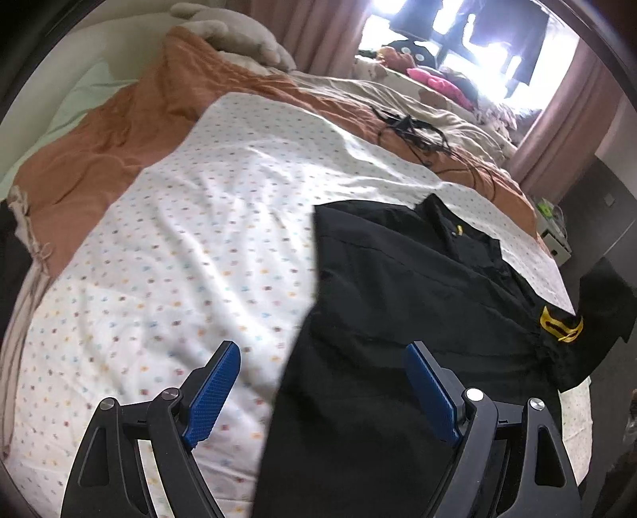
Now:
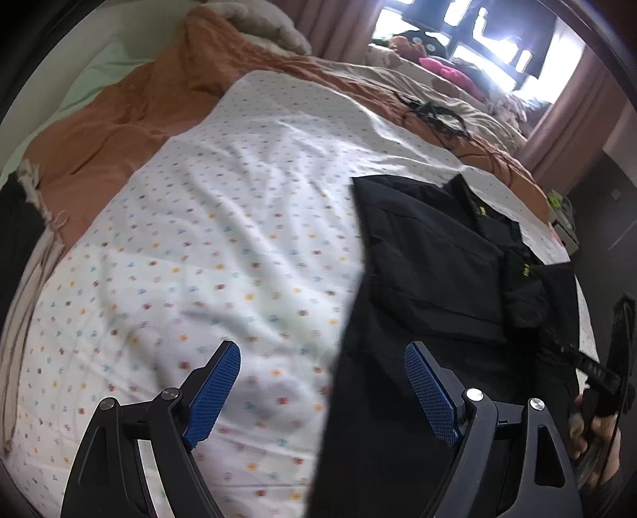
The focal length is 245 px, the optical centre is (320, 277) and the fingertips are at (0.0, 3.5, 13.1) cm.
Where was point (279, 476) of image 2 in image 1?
[223, 491]
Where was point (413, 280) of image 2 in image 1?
[363, 315]
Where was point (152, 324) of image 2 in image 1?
[120, 355]
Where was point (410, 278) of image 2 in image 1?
[359, 314]
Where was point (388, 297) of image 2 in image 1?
[332, 334]
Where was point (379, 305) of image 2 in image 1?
[324, 341]
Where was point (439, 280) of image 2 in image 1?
[394, 313]
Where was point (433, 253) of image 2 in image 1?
[390, 284]
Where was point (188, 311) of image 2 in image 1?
[149, 344]
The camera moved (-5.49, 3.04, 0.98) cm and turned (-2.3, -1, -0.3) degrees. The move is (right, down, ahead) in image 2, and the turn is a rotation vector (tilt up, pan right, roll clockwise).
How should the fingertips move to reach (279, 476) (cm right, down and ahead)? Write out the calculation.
Match in image 1: (223, 491)
Lens distortion: too large to triangulate
Estimated depth ≈ 14.4 cm
Right of the camera ≈ -3.3 cm
Down from the camera ≈ 15.7 cm
Offset = (right, down, depth) − fingertips = (-3.3, 15.7, 14.4) − (0.0, 3.5, 13.1) = (-3.3, 12.2, 1.3) cm
Is that point where the fingertips would close? no
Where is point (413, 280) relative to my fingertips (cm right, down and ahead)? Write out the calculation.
Match in image 1: (363, 315)
Lens distortion: too large to triangulate
Estimated depth ≈ 27.3 cm
Right of the camera ≈ 10.9 cm
Down from the camera ≈ 0.3 cm
Offset = (right, down, depth) − fingertips = (10.9, 0.3, 27.3) − (0.0, 3.5, 13.1) = (10.9, -3.2, 14.2) cm
Is that point where the fingertips would close? no
